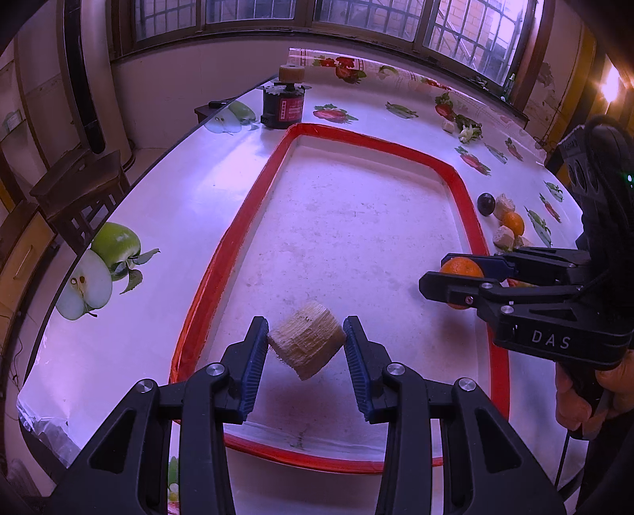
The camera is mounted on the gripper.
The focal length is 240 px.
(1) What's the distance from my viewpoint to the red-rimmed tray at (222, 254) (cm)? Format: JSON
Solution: {"result_cm": 14.2}
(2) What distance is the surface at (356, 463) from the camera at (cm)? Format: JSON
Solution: {"result_cm": 9.0}
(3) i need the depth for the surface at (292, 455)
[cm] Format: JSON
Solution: {"result_cm": 8.9}
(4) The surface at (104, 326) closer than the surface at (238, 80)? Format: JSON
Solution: {"result": true}
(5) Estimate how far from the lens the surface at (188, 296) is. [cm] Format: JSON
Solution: {"result_cm": 15.0}
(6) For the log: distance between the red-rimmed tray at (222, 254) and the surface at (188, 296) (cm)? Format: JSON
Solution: {"result_cm": 4.2}
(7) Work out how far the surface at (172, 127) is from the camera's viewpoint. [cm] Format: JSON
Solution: {"result_cm": 136.3}
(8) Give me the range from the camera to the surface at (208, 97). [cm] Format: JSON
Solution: {"result_cm": 119.1}
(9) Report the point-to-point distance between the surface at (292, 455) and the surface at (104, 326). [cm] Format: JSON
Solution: {"result_cm": 14.9}
